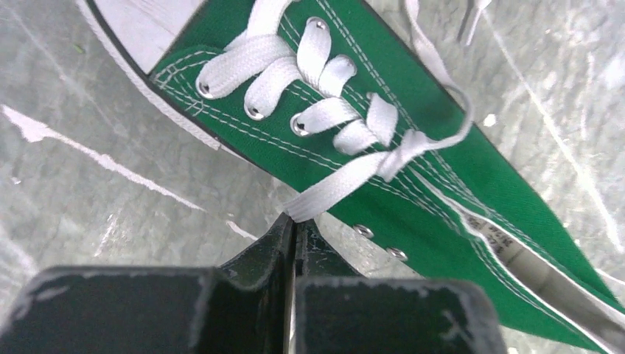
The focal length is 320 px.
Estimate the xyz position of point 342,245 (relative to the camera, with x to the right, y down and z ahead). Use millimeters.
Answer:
(16, 35, 171)

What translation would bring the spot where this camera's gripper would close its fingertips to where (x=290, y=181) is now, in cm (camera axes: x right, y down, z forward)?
(-0.2, -1.6, -2.3)

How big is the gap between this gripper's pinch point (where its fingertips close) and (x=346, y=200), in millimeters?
33

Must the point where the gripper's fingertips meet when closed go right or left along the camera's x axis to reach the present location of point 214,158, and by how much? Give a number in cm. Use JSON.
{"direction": "left", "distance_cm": 4.2}

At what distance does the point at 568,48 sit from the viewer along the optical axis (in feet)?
0.556

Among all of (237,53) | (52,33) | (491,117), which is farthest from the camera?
(491,117)

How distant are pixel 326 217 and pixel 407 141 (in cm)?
7.9

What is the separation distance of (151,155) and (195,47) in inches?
2.70

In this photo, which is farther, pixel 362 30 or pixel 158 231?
pixel 158 231

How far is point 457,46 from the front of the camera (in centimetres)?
16.3

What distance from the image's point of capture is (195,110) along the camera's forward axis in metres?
0.118

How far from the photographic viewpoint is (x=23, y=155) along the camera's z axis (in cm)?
14.7

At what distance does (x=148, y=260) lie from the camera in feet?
0.525

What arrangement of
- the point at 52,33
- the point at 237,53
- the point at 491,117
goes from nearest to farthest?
the point at 237,53 → the point at 52,33 → the point at 491,117

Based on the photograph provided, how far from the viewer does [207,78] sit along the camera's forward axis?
10.7 cm

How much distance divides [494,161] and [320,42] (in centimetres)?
8.5

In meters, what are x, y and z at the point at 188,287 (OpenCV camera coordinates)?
(-0.013, 0.011, 0.033)

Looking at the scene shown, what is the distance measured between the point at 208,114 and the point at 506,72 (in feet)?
0.506

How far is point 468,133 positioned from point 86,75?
17.1 cm

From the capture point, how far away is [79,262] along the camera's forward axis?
0.156 meters

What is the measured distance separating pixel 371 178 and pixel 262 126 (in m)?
0.044

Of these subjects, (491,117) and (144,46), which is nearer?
(144,46)

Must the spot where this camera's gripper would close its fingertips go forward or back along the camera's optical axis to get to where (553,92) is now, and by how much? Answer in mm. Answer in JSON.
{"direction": "forward", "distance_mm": 23}

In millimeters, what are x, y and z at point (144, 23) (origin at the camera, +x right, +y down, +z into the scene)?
(-57, -53, 108)

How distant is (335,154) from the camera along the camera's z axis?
0.113 metres

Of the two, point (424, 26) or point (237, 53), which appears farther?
point (424, 26)

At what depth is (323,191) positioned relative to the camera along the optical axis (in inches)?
4.22
